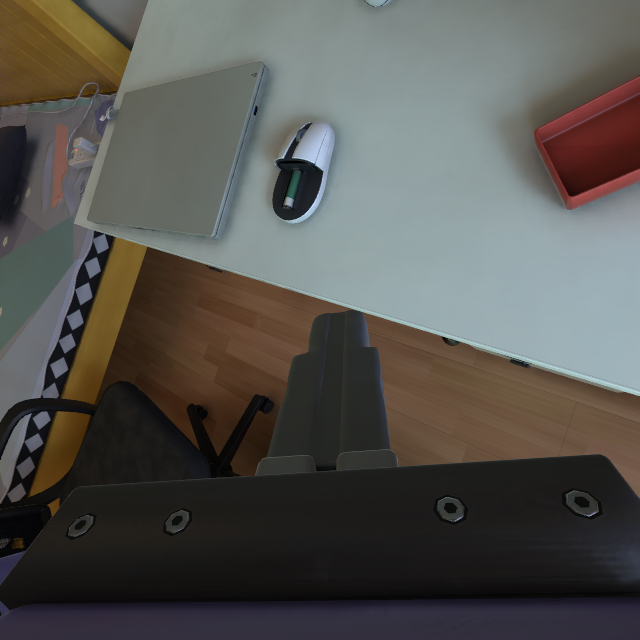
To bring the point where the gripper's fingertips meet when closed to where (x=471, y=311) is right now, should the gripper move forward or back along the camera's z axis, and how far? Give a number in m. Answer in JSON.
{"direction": "forward", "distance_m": 0.177}

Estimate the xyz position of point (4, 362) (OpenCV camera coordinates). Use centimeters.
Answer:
(-115.8, 15.6, 138.3)

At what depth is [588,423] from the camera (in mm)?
872

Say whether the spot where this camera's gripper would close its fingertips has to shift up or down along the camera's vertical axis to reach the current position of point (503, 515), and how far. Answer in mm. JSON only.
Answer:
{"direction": "down", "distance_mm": 19}

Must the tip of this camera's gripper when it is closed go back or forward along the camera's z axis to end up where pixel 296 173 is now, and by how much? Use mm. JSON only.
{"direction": "forward", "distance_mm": 286}

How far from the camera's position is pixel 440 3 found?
400mm

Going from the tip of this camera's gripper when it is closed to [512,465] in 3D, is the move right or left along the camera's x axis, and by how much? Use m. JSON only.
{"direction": "right", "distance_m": 0.021}

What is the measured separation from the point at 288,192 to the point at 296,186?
12 millimetres

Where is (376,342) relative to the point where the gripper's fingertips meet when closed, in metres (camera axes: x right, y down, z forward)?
(0.168, 0.062, 1.029)

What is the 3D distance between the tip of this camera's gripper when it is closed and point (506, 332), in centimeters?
21.6

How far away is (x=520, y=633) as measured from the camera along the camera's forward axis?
0.133ft

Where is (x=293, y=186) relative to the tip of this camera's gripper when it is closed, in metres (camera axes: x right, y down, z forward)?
(-0.040, -0.164, 0.285)

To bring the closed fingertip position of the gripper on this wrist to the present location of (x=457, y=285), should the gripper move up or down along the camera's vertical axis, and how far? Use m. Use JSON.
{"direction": "up", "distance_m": 0.040}

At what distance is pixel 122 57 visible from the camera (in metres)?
1.16

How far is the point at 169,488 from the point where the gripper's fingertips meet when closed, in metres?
0.10

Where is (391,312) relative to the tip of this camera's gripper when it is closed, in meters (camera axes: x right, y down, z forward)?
(0.061, -0.016, 0.216)

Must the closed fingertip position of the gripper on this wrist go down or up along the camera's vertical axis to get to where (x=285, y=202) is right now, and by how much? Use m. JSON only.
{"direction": "up", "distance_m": 0.146}

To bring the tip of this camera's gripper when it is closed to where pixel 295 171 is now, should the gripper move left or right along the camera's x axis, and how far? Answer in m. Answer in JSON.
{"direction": "left", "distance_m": 0.038}

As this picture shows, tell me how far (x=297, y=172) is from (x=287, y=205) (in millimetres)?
40
